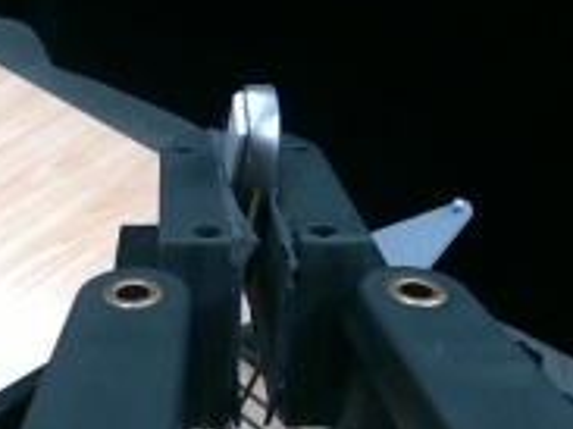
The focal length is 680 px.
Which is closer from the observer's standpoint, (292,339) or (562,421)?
(562,421)

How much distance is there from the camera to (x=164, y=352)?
6.5 centimetres

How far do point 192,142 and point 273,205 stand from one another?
26mm

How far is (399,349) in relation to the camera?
0.071 metres

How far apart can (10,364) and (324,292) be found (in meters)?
0.354

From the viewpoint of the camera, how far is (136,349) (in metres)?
0.066

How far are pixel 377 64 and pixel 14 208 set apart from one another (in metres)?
0.740

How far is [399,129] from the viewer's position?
112.6 cm

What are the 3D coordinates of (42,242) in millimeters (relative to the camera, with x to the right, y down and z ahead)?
(-175, 20, 468)

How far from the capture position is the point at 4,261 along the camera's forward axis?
44.4 centimetres

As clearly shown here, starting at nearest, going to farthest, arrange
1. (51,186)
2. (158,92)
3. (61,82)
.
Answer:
(51,186)
(158,92)
(61,82)

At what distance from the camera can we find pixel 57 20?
1.431 meters

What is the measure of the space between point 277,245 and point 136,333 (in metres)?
0.029

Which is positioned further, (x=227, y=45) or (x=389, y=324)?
(x=227, y=45)

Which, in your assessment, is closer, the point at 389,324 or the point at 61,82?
the point at 389,324

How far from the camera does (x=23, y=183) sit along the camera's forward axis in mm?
507

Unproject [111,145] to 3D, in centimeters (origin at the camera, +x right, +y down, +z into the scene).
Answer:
(-15.2, -6.0, 57.5)

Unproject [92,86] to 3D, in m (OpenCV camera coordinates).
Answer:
(-0.489, -0.323, 1.661)

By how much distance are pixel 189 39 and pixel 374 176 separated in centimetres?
43.2

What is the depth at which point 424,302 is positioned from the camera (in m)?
0.078

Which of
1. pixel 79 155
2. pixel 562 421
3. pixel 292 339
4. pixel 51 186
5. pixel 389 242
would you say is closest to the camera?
pixel 562 421

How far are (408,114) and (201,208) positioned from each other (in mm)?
1047

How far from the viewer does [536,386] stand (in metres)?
0.065
